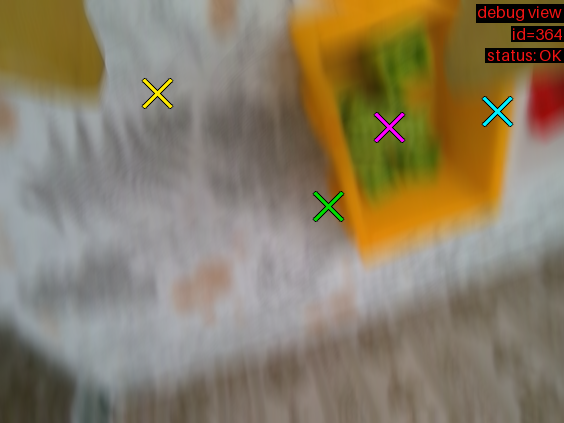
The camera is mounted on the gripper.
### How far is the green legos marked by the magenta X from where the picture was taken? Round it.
The depth of the green legos marked by the magenta X is 26 cm.

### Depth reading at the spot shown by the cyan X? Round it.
The spot shown by the cyan X sits 22 cm from the camera.

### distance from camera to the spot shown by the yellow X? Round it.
The spot shown by the yellow X lies at roughly 25 cm from the camera.

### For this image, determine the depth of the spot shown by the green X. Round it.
The picture puts the spot shown by the green X at a depth of 34 cm.

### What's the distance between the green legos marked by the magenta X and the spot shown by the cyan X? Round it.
The distance from the green legos marked by the magenta X to the spot shown by the cyan X is 7 cm.

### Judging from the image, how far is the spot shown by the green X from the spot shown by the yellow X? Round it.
Straight-line distance, the spot shown by the green X to the spot shown by the yellow X: 19 cm.

